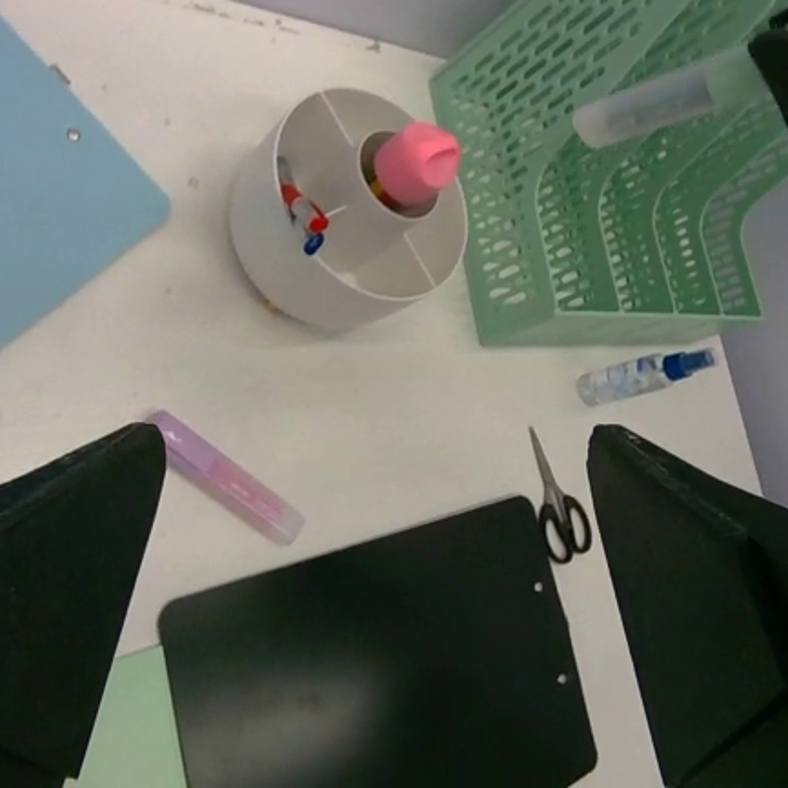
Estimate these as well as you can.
[request] How wide does the hand have to open to take the pink cap at (419,161)?
[a] 7.0 centimetres
[b] 3.5 centimetres
[c] 4.9 centimetres
[d] 9.9 centimetres
[reply] [c] 4.9 centimetres
[request] For this image, determine the depth of the pink cap at (419,161).
[a] 40.1 centimetres
[b] 24.7 centimetres
[c] 15.2 centimetres
[reply] [a] 40.1 centimetres
[request] Please tell me the depth of the black clipboard at (403,659) as seen from the camera.
[a] 48.3 centimetres
[b] 99.1 centimetres
[reply] [a] 48.3 centimetres
[request] how far is the black clipboard at (403,659) from the purple highlighter at (191,455) in real life
[a] 20.2 centimetres
[b] 10.5 centimetres
[c] 5.4 centimetres
[d] 2.8 centimetres
[reply] [a] 20.2 centimetres
